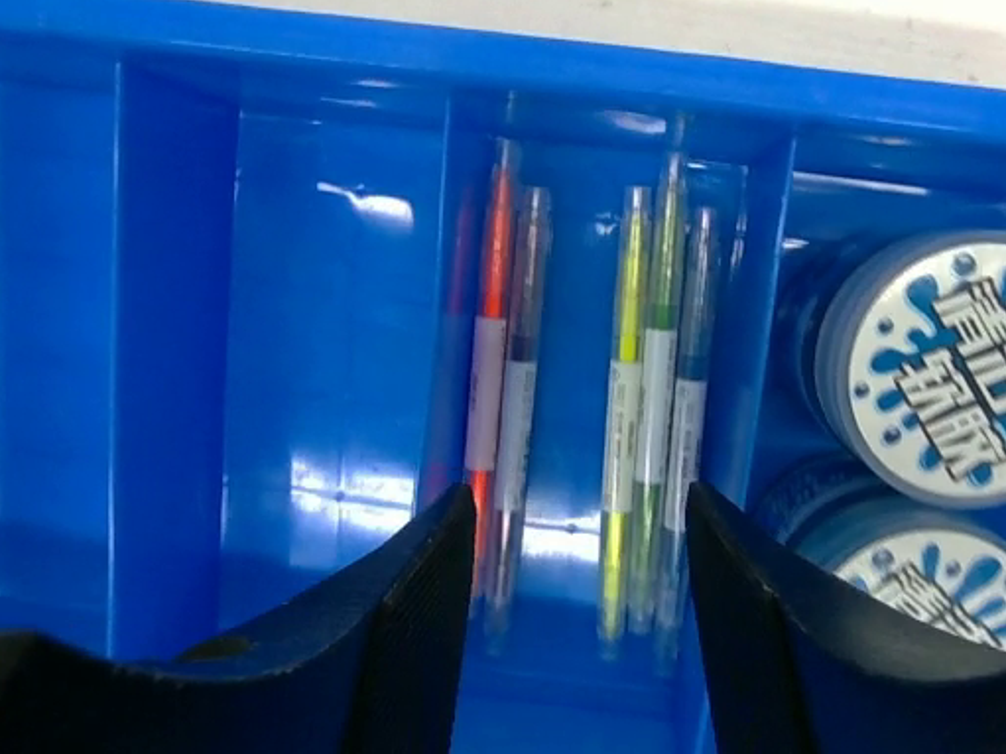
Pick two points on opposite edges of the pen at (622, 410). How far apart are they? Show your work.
Physical size ~ 15.3 cm
Endpoints: (606, 656), (638, 187)
Size in the image = sqrt((638 - 606)**2 + (656 - 187)**2) = 470 px
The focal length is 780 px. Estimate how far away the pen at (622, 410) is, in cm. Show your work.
Depth = focal length * physical size / size in the image = 780 * 15.3 / 470 = 25.4 cm
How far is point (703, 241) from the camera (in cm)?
23.3
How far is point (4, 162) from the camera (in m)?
0.246
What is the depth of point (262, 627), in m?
0.079
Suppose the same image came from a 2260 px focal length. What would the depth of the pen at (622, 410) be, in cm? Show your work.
Depth = focal length * physical size / size in the image = 2260 * 15.3 / 470 = 73.6 cm
